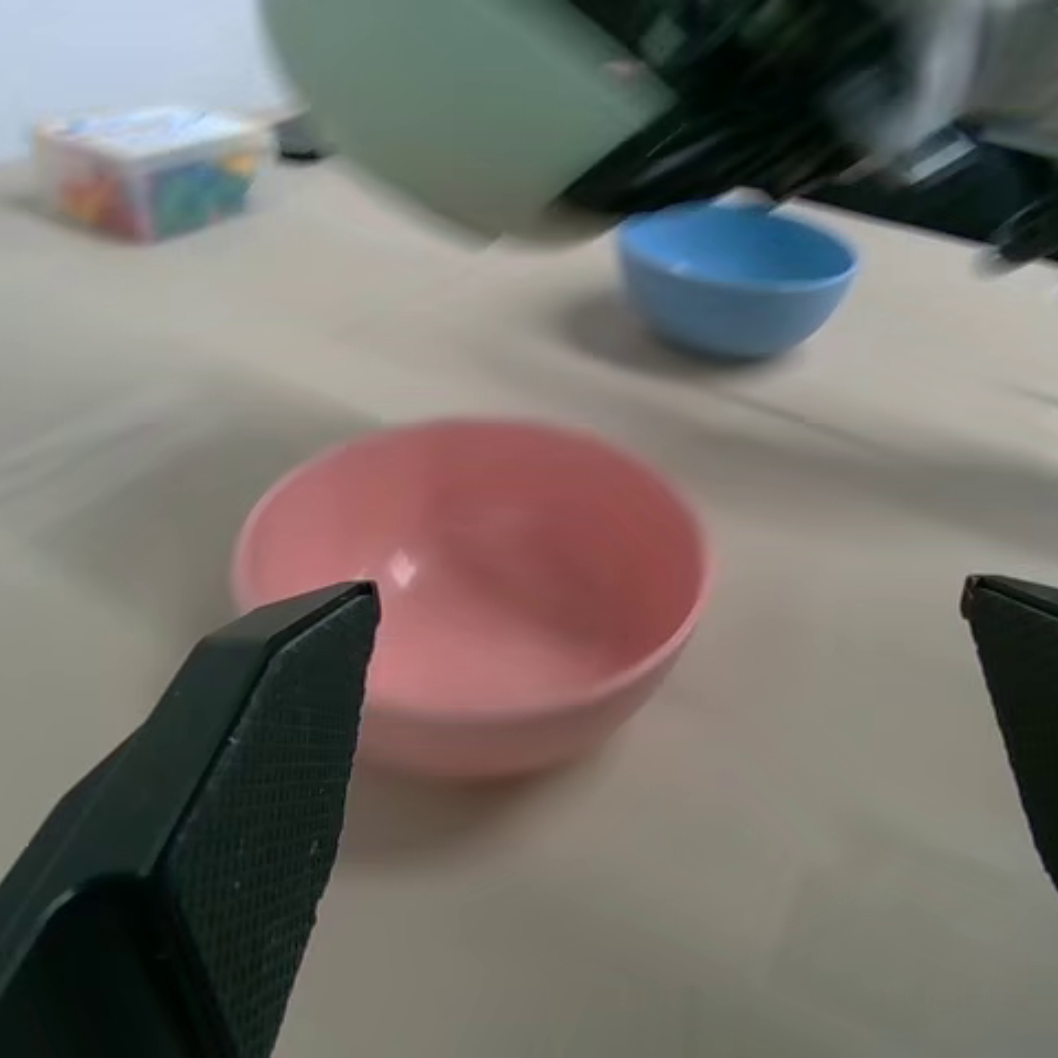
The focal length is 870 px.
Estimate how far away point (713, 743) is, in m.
0.261
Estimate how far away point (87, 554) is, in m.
0.313
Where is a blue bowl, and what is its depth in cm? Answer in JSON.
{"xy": [772, 296], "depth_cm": 43.5}
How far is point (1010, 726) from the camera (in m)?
0.093
